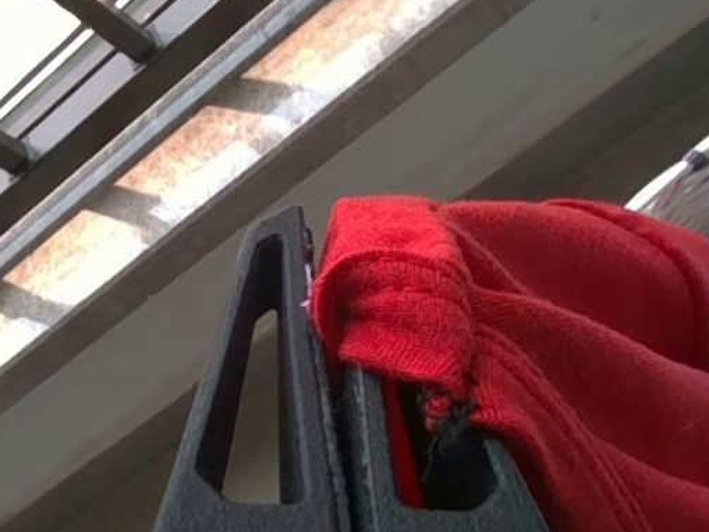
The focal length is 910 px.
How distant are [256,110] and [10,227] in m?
0.211

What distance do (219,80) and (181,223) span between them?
0.105 meters

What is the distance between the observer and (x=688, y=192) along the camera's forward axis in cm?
41.7

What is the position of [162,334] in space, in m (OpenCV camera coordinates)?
(-0.160, 0.056, 0.728)

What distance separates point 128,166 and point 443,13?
24.9 cm

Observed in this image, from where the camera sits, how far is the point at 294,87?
0.610 meters

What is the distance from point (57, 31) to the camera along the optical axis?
61.6 cm

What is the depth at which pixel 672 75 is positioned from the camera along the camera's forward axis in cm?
75.6

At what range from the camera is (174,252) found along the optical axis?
63.8cm

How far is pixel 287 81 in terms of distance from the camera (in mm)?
615

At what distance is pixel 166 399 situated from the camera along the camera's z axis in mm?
826

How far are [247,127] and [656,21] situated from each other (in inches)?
12.18

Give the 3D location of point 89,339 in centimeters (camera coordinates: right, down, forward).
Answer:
(-20.5, 5.6, 67.6)

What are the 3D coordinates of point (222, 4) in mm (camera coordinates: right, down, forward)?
(-89, -172, 592)

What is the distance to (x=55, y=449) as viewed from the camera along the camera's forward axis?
80.5 centimetres

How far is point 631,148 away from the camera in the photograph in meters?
0.791

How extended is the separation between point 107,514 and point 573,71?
2.036 ft
